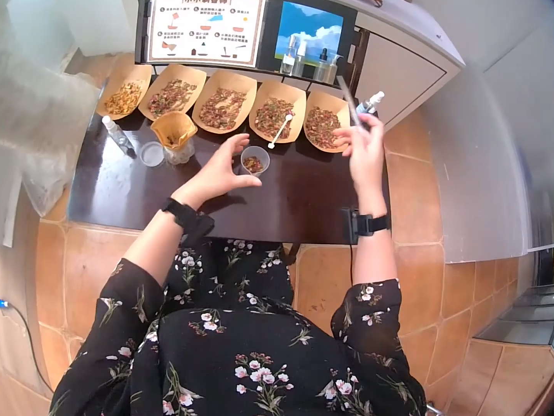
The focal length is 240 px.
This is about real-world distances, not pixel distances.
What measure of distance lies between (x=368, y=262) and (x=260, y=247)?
0.289m

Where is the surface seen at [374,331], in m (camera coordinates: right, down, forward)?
(0.157, 0.189, 0.311)

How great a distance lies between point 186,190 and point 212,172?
54 millimetres

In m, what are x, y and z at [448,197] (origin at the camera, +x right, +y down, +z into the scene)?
(1.422, -0.072, 1.585)

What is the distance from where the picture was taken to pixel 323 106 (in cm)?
59.2

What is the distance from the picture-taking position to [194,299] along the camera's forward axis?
16.55 inches

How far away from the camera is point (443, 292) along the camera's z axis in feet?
4.715

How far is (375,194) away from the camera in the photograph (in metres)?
0.362

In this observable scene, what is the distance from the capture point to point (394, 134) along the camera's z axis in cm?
156.4

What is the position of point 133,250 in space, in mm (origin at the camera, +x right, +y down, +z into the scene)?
(-216, 68, 310)

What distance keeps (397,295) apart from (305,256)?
2.678 ft

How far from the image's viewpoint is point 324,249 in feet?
4.003

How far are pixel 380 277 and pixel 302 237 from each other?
30.1 centimetres

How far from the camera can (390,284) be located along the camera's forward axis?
1.186ft

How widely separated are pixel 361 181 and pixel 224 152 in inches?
9.51

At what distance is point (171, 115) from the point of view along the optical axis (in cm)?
38.9

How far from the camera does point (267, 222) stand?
1.967 feet
